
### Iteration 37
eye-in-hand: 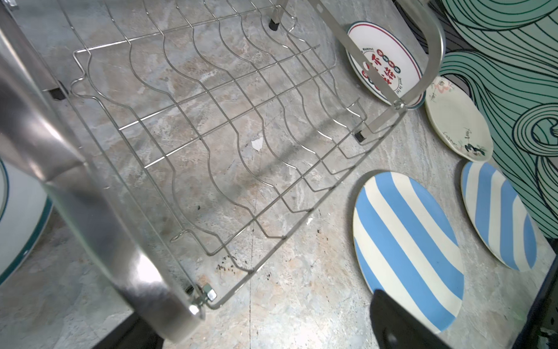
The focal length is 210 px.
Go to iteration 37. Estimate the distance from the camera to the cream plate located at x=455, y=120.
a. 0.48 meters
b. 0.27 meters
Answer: a.
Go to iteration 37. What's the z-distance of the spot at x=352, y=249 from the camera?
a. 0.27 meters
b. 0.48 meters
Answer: a.

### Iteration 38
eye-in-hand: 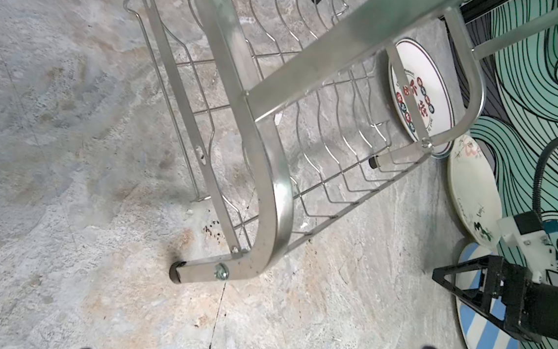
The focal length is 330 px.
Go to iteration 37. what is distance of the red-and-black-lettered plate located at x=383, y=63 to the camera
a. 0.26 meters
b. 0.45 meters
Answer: b.
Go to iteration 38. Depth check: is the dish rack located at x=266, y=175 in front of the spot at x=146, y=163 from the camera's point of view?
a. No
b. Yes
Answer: b.
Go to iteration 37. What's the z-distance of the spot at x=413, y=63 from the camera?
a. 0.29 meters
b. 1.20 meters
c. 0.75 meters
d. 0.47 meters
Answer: d.
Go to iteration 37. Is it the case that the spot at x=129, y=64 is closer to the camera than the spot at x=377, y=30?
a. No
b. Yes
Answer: b.
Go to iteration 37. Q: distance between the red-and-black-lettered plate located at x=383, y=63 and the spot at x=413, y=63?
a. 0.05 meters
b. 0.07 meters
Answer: b.
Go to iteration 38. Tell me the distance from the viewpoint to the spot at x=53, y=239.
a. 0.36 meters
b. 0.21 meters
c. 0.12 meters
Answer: b.
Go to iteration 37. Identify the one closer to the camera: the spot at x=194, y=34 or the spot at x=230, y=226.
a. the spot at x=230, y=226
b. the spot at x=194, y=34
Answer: a.
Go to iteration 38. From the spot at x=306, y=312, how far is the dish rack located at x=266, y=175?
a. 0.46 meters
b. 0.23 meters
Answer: b.
